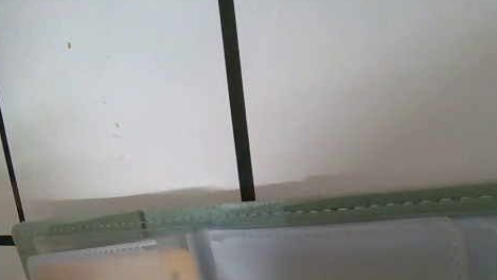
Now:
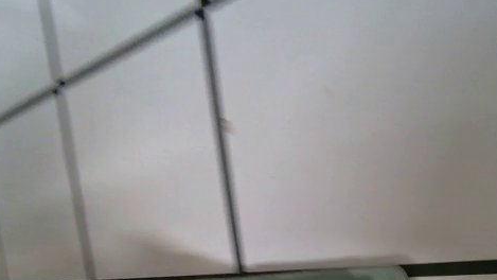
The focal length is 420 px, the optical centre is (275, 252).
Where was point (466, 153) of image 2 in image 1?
out of view
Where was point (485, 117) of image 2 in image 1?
out of view
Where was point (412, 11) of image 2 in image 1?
out of view
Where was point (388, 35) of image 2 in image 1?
out of view
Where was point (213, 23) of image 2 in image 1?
out of view
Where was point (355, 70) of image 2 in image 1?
out of view
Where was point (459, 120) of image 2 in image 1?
out of view
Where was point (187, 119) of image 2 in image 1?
out of view
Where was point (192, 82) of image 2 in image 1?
out of view
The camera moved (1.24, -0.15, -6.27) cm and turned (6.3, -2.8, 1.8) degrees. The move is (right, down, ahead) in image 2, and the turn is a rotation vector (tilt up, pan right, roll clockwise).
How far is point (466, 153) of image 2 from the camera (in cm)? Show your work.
In image 1: out of view, so can't triangulate
Depth ≈ 11.0 cm
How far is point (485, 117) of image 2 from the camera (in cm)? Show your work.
In image 1: out of view, so can't triangulate
Depth ≈ 10.6 cm
